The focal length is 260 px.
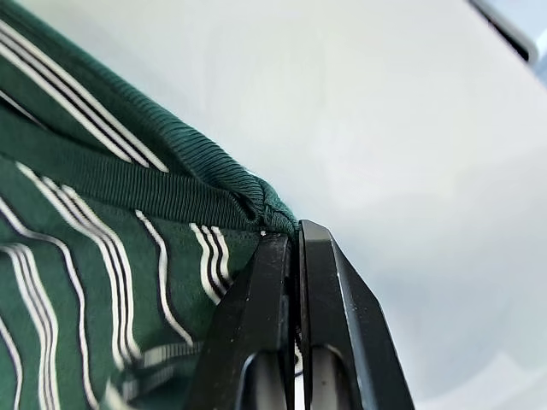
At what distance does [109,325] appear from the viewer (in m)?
0.106

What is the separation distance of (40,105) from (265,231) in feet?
0.338

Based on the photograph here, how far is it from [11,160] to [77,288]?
58mm

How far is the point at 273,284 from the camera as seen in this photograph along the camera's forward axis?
6.3cm

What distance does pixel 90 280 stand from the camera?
0.354 ft

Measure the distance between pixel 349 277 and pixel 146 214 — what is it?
0.253 ft

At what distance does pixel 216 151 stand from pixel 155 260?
0.048m

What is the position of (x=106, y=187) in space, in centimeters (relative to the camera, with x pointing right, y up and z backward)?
(-6.6, 1.2, -9.7)

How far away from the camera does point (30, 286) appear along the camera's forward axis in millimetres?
113

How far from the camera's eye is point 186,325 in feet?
0.320

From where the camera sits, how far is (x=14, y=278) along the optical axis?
0.113 m

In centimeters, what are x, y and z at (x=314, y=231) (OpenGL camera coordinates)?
(1.0, -0.4, -7.8)

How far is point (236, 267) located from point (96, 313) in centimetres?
6.7

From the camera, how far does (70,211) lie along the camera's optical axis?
104mm

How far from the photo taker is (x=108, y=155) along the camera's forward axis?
9.6 cm

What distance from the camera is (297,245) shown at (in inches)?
3.16

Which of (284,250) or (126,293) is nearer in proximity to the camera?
(284,250)

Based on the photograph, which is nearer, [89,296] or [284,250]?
[284,250]

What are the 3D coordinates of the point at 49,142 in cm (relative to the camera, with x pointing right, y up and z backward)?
(-8.9, 3.0, -9.8)

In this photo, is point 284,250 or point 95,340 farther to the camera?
point 95,340

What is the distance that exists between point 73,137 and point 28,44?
0.046 m
